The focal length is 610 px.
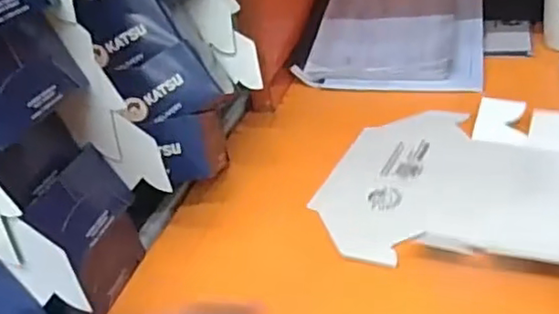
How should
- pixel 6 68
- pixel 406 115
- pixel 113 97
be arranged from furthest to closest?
pixel 406 115 → pixel 113 97 → pixel 6 68

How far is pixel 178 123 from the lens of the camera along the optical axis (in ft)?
1.861

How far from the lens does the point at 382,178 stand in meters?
0.610

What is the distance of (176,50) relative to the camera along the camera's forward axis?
55.7 cm

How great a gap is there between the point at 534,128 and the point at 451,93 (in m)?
0.119

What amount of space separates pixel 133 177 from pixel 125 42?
124mm

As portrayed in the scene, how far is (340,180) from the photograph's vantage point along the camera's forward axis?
2.030 feet

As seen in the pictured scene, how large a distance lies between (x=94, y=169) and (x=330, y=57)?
0.397 m

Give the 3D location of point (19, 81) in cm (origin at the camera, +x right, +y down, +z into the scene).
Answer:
(-16.9, -4.9, 42.0)

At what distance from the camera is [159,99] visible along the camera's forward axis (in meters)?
0.558

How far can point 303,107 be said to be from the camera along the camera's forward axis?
769mm

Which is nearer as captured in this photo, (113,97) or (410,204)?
(113,97)

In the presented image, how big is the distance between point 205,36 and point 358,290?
1.045 feet

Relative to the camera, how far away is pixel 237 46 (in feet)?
2.151

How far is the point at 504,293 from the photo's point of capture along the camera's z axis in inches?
17.35

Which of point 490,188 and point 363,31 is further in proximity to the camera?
point 363,31

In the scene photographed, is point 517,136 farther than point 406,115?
No

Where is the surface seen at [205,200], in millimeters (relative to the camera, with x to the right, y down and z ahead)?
(-75, 45, 634)

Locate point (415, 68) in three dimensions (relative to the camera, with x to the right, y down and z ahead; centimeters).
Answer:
(17.4, -11.3, 77.6)

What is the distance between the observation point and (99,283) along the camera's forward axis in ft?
1.656

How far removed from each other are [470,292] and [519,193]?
0.146 meters

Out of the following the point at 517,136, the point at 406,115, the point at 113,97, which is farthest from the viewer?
the point at 406,115

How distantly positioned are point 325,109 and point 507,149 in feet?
0.768
